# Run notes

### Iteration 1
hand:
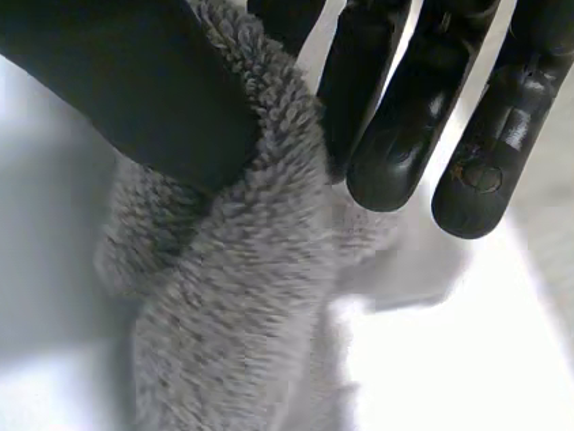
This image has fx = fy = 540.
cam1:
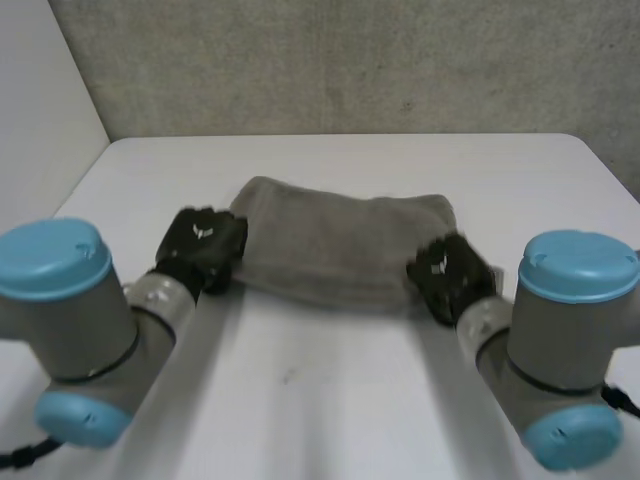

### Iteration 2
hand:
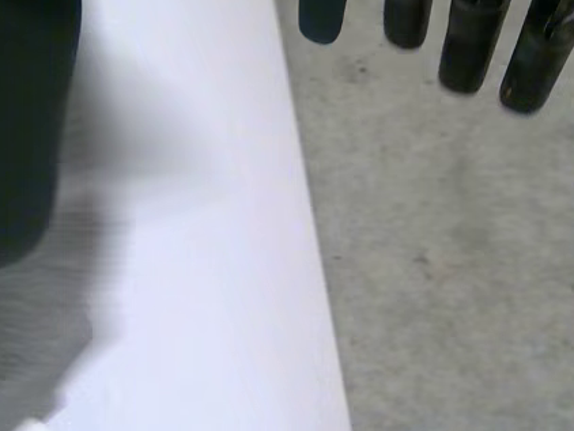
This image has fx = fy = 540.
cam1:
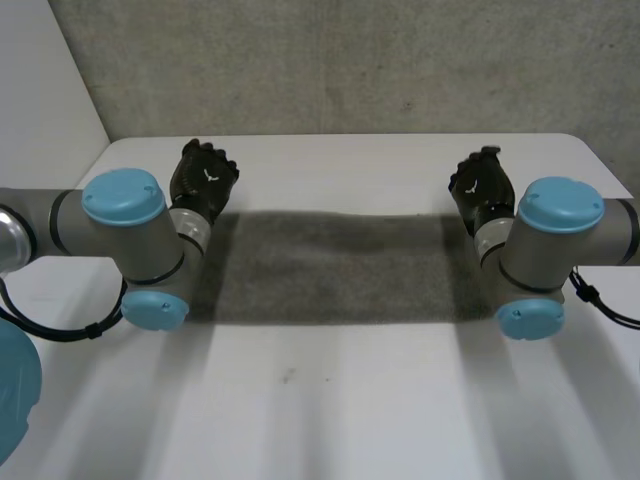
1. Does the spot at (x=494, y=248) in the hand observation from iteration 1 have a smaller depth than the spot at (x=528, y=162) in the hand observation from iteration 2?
no
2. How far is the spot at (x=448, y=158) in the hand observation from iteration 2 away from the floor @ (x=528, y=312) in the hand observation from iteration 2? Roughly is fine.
17 cm
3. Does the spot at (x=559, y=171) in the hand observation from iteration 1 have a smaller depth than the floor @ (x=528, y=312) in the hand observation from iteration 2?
no
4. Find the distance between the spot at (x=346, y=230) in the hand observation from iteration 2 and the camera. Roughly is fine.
56 cm
